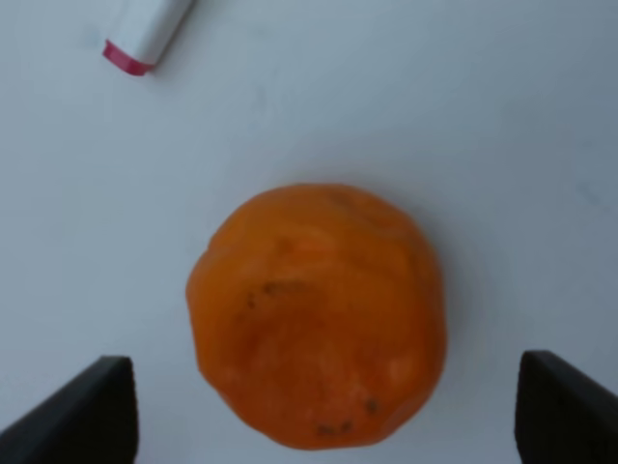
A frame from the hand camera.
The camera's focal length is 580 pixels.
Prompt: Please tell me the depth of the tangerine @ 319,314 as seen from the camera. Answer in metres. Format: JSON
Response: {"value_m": 0.143}

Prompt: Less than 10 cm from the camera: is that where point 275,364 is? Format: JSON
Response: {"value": false}

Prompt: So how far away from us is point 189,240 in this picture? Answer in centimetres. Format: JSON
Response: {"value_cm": 20.0}

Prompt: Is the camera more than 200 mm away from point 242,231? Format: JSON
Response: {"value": false}

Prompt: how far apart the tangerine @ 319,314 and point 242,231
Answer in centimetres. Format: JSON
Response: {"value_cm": 3.1}

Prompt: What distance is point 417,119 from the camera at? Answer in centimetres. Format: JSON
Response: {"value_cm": 17.9}

